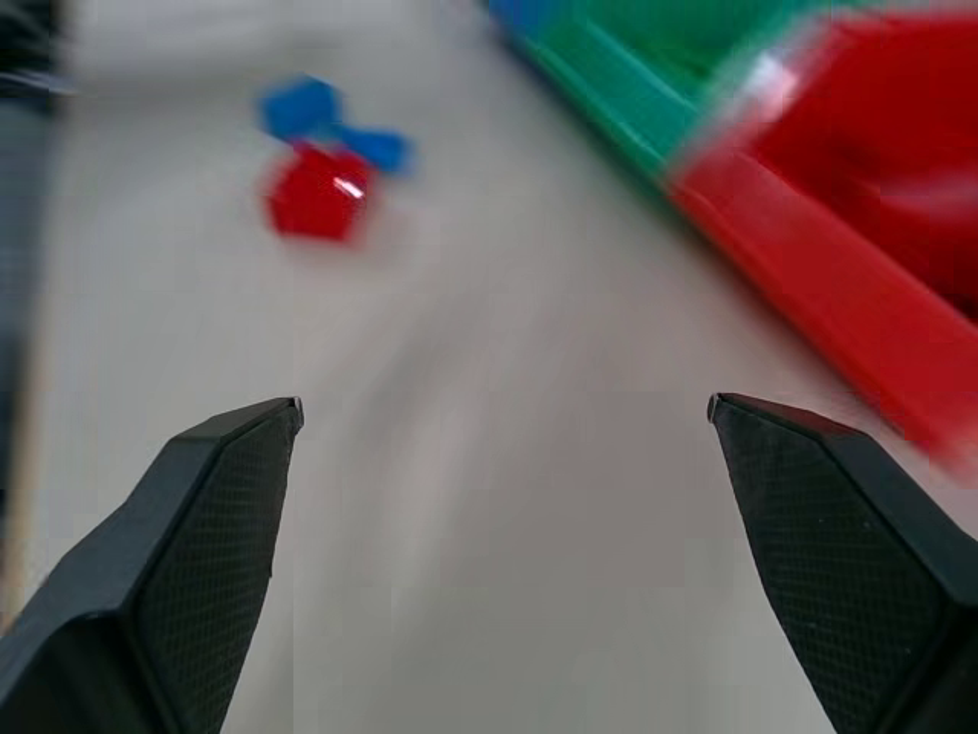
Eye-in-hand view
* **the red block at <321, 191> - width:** 0.03 m
